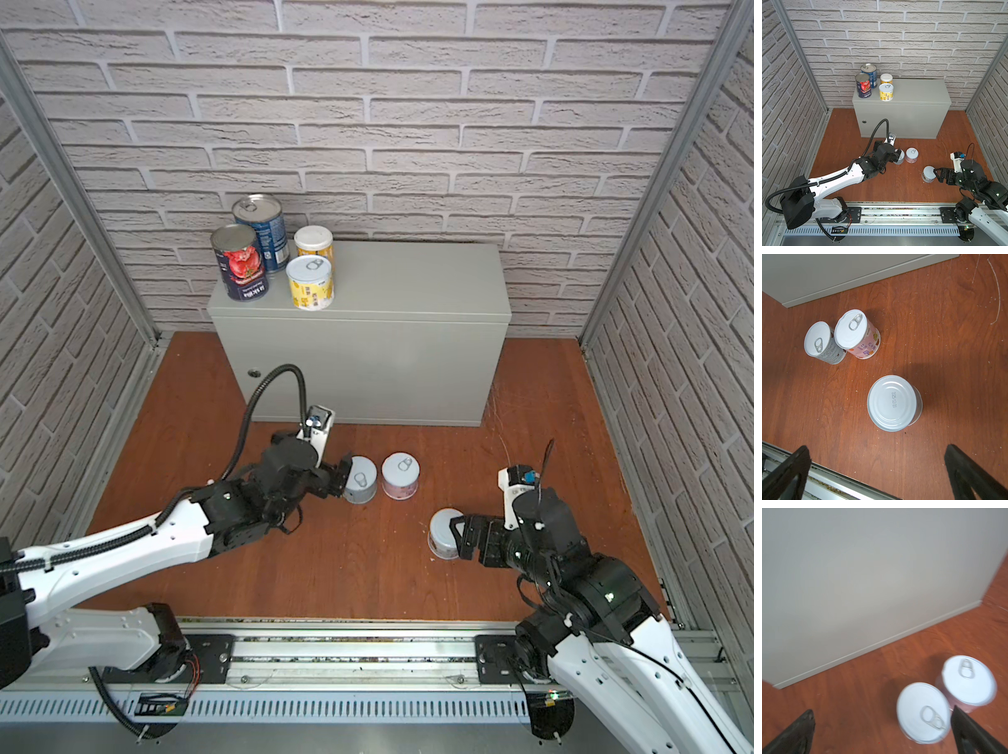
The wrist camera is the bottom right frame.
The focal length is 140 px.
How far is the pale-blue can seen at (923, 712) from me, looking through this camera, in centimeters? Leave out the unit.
19.7
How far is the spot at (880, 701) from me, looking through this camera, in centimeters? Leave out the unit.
26.7
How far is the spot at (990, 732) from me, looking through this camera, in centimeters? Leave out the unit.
22.4
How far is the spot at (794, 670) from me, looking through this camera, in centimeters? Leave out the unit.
28.1
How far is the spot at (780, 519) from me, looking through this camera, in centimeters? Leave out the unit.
13.2
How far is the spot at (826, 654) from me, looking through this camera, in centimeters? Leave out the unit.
28.6
